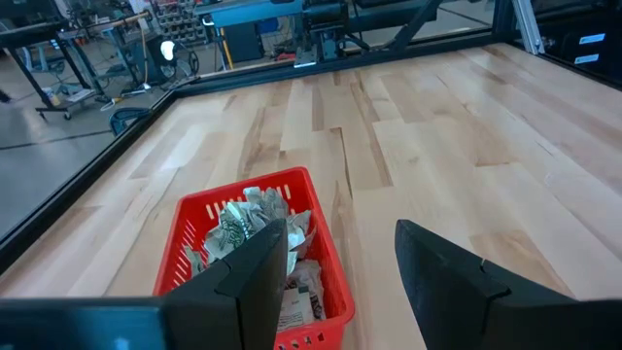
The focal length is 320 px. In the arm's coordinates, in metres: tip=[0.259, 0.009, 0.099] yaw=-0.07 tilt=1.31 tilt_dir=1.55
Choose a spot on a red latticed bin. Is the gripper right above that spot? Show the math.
Red latticed bin: pixel (199, 205)
Spot straight below the gripper: below the image
Offset right in the image ≈ -0.112 m
Offset up in the image ≈ 0.110 m
Image right, in the arm's axes = (cos(yaw), sin(yaw)) = (cos(-0.07), sin(-0.07)) = (0.998, -0.070)
Image up, in the arm's axes = (-sin(yaw), cos(yaw)) = (0.070, 0.998)
Move = offset right * image right + offset up * image up = -0.112 * (0.998, -0.070) + 0.110 * (0.070, 0.998) = (-0.104, 0.118) m
New position = tip + move = (0.259, 0.009) + (-0.104, 0.118) = (0.155, 0.127) m
Distance to move = sqrt((-0.104)^2 + 0.118^2) = 0.157 m
Lined up (within 0.02 m)? 0.157 >= 0.02, so no
